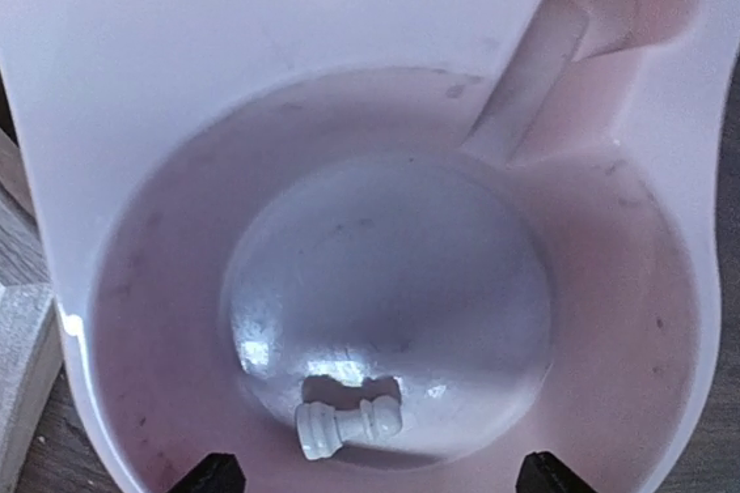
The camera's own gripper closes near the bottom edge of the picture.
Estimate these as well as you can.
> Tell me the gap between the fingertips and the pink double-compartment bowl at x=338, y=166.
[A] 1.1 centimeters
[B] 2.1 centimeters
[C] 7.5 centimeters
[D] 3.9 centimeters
[C] 7.5 centimeters
